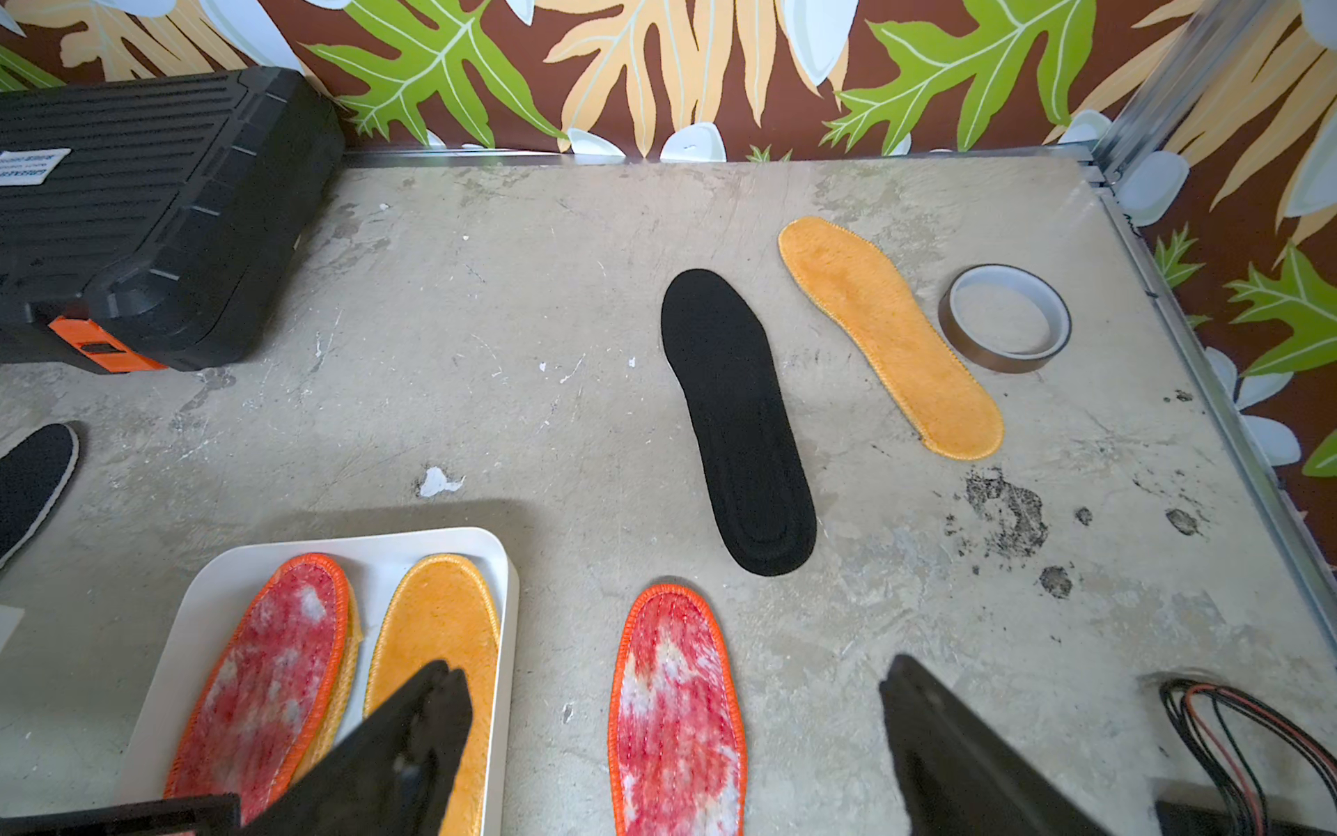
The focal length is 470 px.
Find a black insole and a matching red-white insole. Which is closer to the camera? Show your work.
Black insole: at (739, 427), depth ≈ 33.2 cm
Matching red-white insole: at (676, 753), depth ≈ 25.1 cm
Compare the depths: 25.1 < 33.2
Closer: matching red-white insole
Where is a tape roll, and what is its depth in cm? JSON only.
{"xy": [1005, 319], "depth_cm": 36.7}
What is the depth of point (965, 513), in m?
0.306
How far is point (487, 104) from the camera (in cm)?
46.7
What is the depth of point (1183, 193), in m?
0.431
